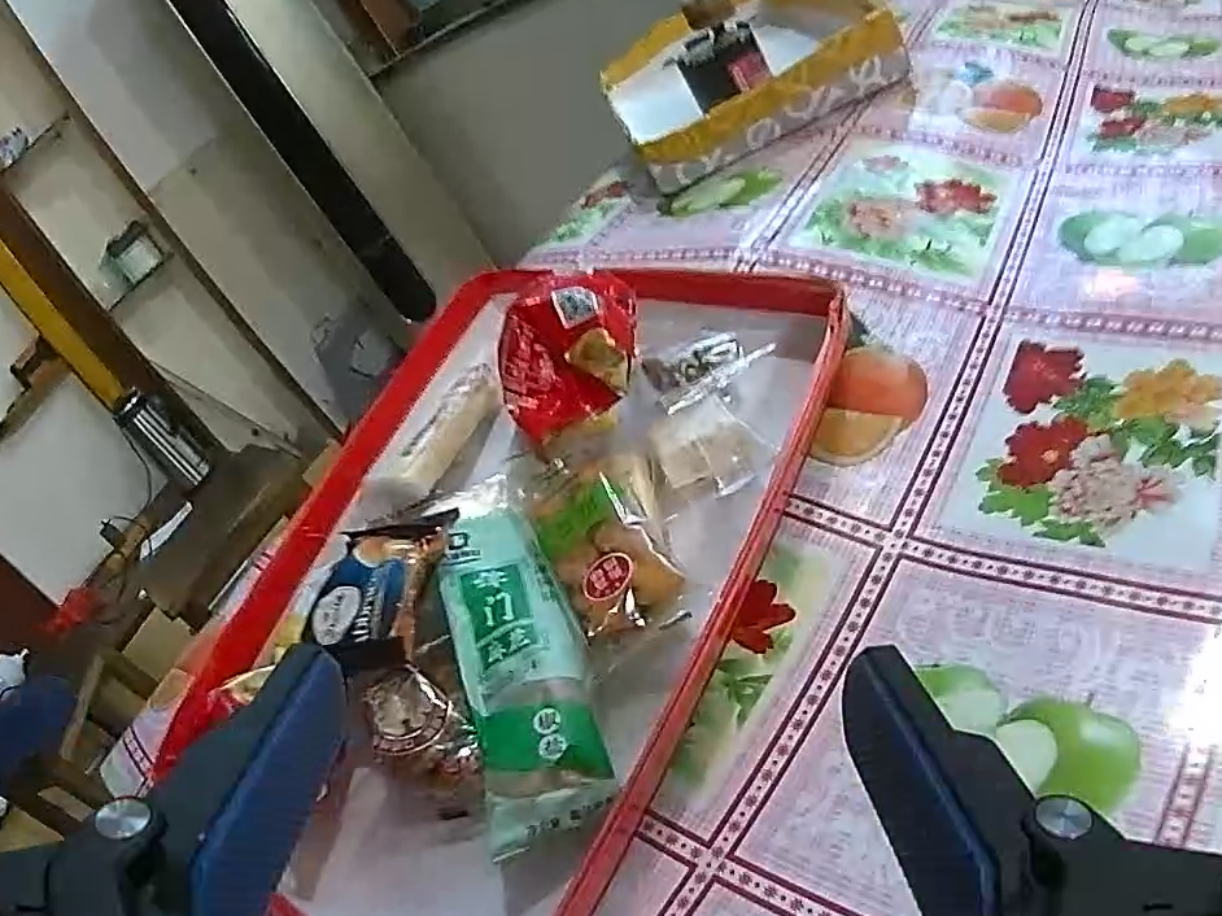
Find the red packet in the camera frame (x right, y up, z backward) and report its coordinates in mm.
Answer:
-8, 37, -292
